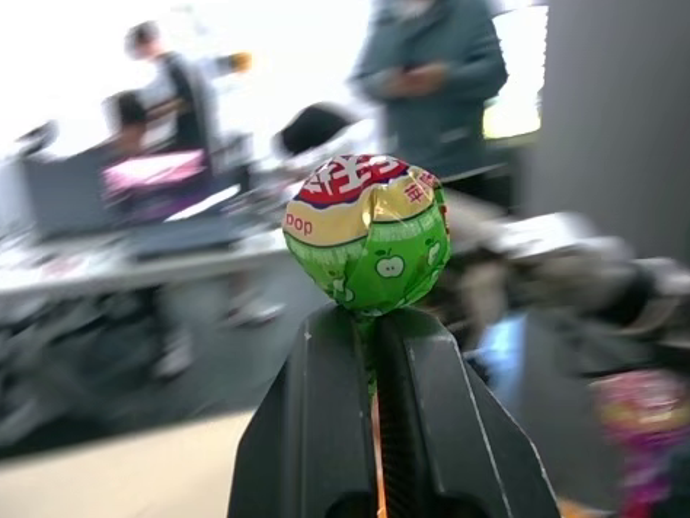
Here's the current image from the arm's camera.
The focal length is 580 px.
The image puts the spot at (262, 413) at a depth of 7.3 centimetres.
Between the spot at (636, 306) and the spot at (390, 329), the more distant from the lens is the spot at (636, 306).
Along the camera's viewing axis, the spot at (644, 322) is 43.3 centimetres out.
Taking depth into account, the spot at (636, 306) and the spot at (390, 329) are 40.4 centimetres apart.
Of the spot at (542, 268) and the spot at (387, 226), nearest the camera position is the spot at (387, 226).
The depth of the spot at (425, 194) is 9.2 centimetres.
